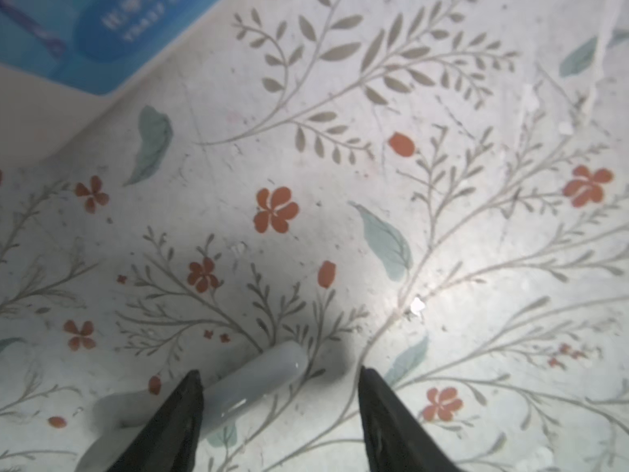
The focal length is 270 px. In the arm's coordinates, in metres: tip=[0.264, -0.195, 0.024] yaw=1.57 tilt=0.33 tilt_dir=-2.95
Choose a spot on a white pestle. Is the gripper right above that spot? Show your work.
White pestle: at (257, 381)
Where the gripper would land: (280, 364)
Error right in the image ~ -0.009 m
Error up in the image ~ -0.007 m
Image right, in the arm's axes = (cos(yaw), sin(yaw)) = (cos(1.57), sin(1.57)) = (0.001, 1.000)
Image up, in the arm's axes = (-sin(yaw), cos(yaw)) = (-1.000, 0.001)
Move = error right * image right + error up * image up = -0.009 * (0.001, 1.000) + (-0.007) * (-1.000, 0.001) = (0.007, -0.009) m
Target = tip + move = (0.264, -0.195) + (0.007, -0.009) = (0.271, -0.204) m
Distance to move = sqrt(0.007**2 + (-0.009)**2) = 0.011 m
Lined up (within 0.02 m)? 0.011 < 0.02, so yes
